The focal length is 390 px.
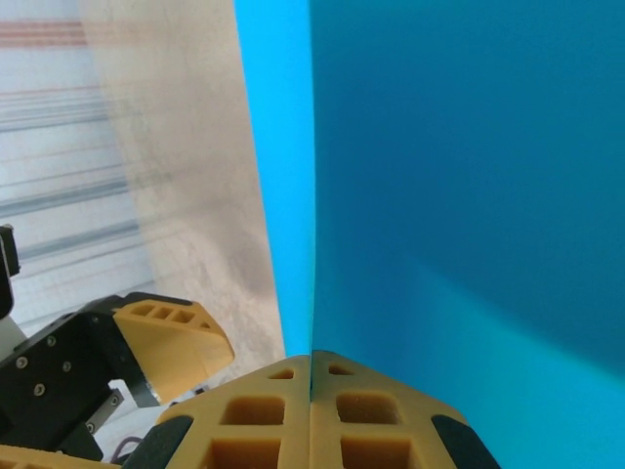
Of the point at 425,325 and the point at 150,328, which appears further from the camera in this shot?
the point at 150,328

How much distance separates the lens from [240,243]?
0.777 feet

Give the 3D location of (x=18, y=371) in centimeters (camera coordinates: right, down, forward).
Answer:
(-12.6, 6.0, 16.5)

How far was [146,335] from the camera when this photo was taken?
0.194 meters

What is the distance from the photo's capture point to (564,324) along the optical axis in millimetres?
82

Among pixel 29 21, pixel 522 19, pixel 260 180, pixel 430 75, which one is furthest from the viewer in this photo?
pixel 29 21

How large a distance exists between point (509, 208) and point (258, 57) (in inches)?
4.57

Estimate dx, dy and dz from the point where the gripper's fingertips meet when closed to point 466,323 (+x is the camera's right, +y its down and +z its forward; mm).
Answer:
(42, -9, 11)

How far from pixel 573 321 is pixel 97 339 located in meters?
0.212

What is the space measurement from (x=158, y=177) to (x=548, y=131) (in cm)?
36.6

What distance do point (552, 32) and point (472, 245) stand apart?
48 millimetres

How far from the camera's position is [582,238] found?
0.243ft

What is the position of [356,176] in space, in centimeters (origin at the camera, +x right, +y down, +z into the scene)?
(1.5, -1.8, 12.5)

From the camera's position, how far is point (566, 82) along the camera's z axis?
0.069 metres

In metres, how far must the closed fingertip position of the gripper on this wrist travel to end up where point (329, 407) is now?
0.028

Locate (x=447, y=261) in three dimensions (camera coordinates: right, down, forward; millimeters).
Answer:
(37, 8, 104)

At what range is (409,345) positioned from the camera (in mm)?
128

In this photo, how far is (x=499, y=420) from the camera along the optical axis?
0.105 m

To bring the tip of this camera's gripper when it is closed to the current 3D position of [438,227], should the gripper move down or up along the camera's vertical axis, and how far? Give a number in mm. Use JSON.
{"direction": "up", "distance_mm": 35}

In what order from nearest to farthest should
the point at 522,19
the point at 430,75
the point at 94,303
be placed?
the point at 522,19 → the point at 430,75 → the point at 94,303

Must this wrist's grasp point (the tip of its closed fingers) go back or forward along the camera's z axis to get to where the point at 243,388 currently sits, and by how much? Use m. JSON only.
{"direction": "back", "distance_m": 0.021}

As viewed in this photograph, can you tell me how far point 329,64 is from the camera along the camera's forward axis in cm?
12.0

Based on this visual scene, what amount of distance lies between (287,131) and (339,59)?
43 millimetres

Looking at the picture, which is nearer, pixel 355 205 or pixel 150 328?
pixel 355 205

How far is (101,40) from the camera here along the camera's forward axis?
0.429 metres

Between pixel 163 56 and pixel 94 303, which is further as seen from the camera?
pixel 163 56

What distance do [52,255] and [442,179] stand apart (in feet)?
2.104
